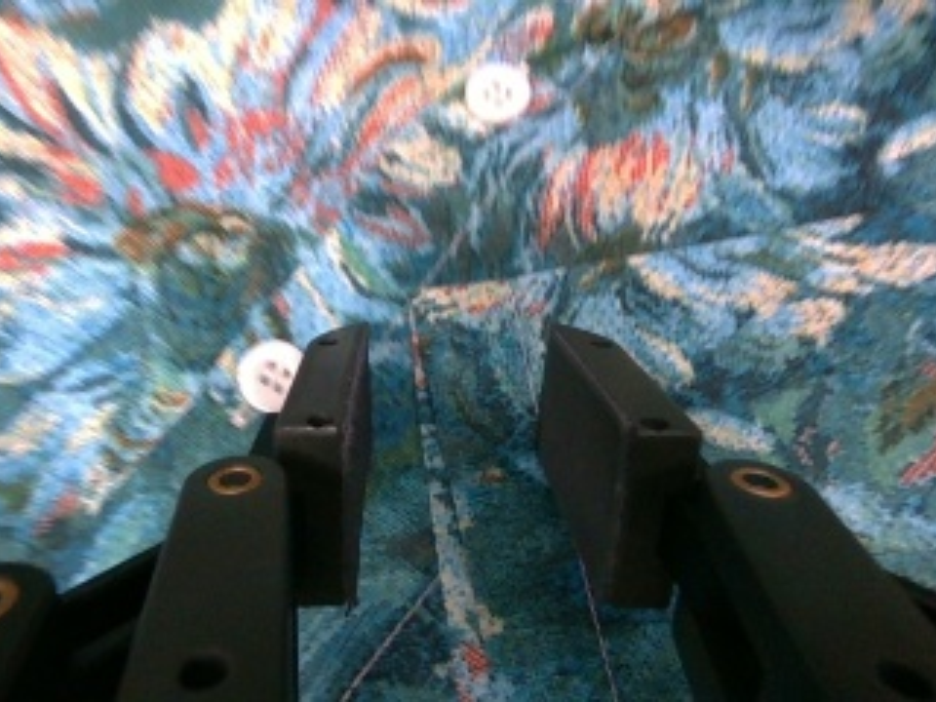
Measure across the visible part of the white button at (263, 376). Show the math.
Physical size ≈ 1.2 cm
Edges: (252, 405), (278, 340)
Size in pixels = sqrt((278 - 252)^2 + (405 - 340)^2) = 70 px
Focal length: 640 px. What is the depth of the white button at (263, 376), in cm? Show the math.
Depth = focal length * physical size / size in pixels = 640 * 1.2 / 70 = 11.0 cm
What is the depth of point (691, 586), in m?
0.064
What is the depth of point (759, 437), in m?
0.112
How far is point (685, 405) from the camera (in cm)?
11.2
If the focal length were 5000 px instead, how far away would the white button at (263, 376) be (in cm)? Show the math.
Depth = focal length * physical size / size in pixels = 5000 * 1.2 / 70 = 85.7 cm
